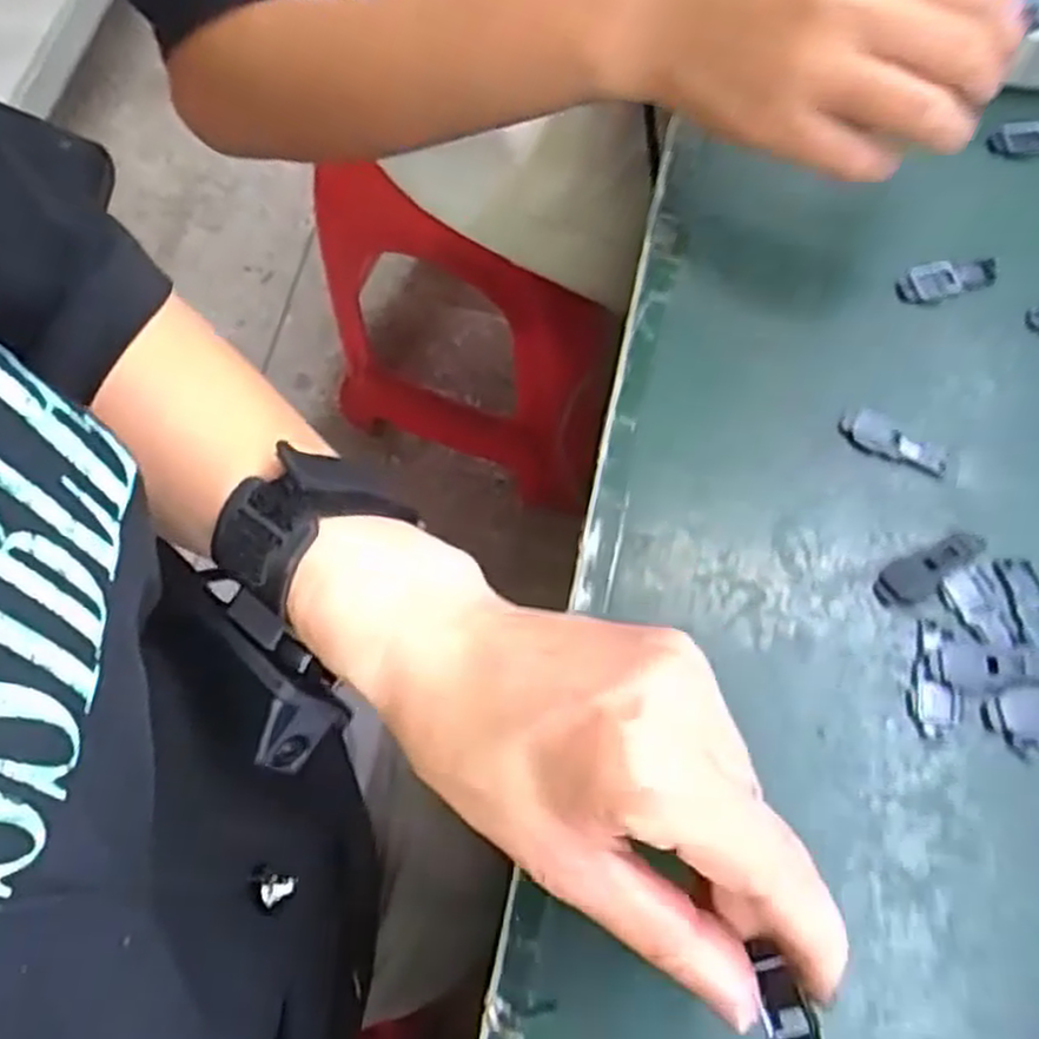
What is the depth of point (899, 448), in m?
0.335
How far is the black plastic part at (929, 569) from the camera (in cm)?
31.8
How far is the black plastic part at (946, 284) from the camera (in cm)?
36.5
